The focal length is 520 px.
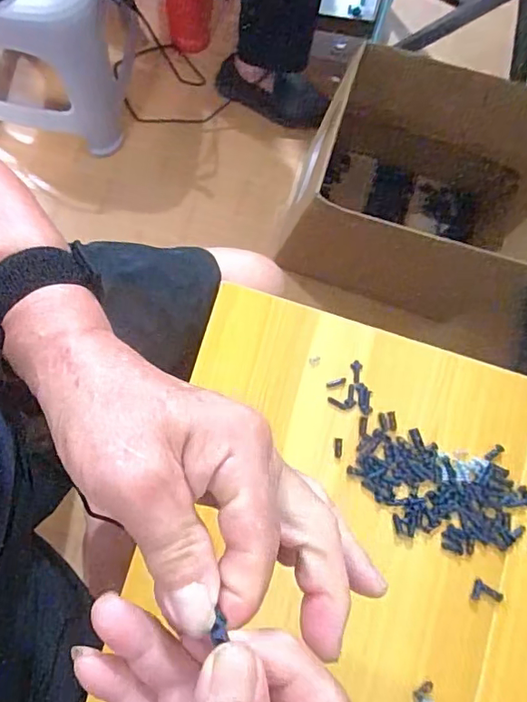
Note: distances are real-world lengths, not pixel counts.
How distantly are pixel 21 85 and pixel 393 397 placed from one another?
1.028 meters

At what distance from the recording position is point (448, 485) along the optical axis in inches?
18.60

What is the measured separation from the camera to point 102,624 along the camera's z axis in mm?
174

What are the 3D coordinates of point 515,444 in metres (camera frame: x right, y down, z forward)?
(0.203, 0.083, 0.491)

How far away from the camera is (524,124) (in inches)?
37.53

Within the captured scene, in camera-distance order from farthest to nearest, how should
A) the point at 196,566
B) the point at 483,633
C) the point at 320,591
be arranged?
the point at 483,633 > the point at 320,591 > the point at 196,566

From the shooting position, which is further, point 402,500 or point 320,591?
point 402,500

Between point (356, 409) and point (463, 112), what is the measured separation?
70.6cm

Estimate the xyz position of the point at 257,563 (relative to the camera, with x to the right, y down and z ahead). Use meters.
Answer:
(-0.006, 0.075, 0.181)

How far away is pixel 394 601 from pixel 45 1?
35.19 inches

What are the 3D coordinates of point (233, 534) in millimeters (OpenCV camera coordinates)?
(-14, 66, 183)

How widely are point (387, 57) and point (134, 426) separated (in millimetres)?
896

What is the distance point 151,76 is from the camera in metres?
1.076

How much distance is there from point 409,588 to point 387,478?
0.089m

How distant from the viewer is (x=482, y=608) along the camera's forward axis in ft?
1.498

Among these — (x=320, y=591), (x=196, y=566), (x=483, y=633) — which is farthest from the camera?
(x=483, y=633)

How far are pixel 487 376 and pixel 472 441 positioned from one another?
60 mm

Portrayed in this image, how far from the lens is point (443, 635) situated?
447 millimetres

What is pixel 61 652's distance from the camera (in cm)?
41.2

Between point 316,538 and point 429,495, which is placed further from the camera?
point 429,495

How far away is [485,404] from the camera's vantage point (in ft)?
1.625

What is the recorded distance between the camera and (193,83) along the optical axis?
1069 mm
